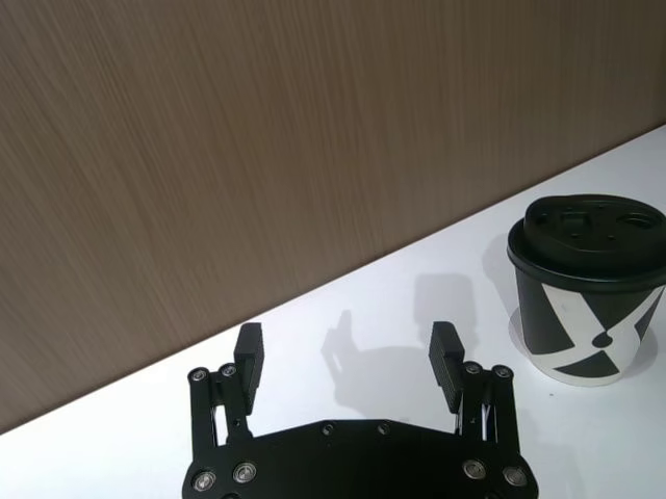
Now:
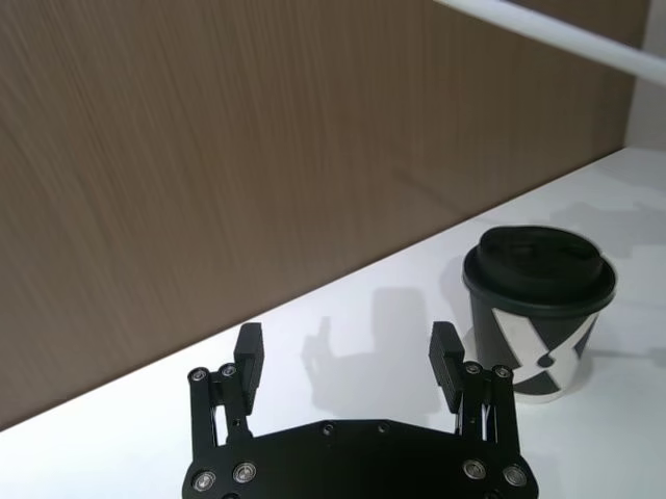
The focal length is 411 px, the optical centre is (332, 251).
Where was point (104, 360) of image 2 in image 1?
[132, 348]
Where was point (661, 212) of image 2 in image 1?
out of view
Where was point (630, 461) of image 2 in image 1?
out of view
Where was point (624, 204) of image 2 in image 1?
out of view
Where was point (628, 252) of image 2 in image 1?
out of view
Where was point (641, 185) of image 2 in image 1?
out of view
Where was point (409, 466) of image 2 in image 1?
on the gripper
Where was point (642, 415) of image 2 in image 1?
out of view
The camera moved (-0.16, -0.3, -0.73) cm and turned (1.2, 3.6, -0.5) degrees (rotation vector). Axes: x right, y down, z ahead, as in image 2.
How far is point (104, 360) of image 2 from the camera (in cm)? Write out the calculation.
Match in image 1: (132, 348)
Lens distortion: small
Corrected for the turn = (132, 348) rotated by (-1.2, -3.6, 0.5) degrees = (97, 359)
Parallax in x = 97 − 104 = -7 px, too small to triangulate
Depth ≈ 35.0 cm
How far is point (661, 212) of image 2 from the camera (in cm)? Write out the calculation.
Match in image 1: out of view, so can't triangulate
Depth ≈ 46.0 cm
